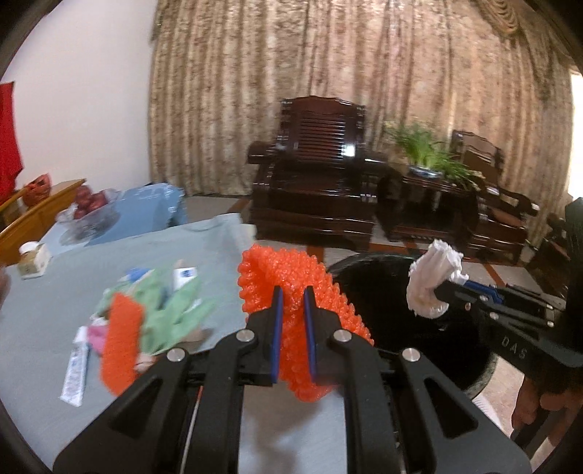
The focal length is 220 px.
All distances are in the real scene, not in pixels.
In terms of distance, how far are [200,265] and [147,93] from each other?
2.58 meters

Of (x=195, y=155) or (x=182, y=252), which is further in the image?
(x=195, y=155)

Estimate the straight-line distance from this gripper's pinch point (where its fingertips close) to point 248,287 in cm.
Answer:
2.9

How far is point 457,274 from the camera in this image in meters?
0.15

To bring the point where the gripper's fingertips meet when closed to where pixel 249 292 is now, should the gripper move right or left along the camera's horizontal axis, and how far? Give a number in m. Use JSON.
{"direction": "left", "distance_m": 0.027}

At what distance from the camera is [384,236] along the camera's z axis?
162.5 centimetres

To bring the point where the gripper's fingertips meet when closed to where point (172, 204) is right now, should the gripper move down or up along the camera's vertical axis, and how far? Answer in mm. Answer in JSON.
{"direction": "up", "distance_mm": 192}

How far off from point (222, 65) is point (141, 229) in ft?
6.53

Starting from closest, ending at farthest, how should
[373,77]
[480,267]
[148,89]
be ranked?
[480,267]
[373,77]
[148,89]

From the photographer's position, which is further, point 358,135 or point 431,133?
point 358,135

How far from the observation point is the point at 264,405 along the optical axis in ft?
0.65

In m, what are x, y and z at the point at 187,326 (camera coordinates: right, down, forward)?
(-0.126, 0.103, 0.230)

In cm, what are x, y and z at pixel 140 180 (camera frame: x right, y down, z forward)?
(-170.2, -65.6, 201.4)

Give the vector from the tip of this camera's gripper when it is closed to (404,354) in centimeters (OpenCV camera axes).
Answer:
(3.9, 0.6, -6.7)

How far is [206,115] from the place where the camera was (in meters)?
1.87

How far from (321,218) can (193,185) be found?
160.1 centimetres

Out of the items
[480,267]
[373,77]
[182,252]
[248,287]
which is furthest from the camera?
[373,77]

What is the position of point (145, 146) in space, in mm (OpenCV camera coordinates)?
(-1672, -1042, 1963)

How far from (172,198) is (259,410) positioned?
3.218ft

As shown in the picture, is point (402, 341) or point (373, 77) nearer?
point (402, 341)

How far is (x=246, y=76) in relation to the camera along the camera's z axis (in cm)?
168.0

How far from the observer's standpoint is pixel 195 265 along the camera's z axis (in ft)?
1.33

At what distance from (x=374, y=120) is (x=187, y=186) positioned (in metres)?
2.02

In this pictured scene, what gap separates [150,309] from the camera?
22.2 centimetres

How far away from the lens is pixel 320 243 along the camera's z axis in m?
1.48

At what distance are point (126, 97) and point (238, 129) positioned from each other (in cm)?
130.7

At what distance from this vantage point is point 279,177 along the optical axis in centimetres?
151.9
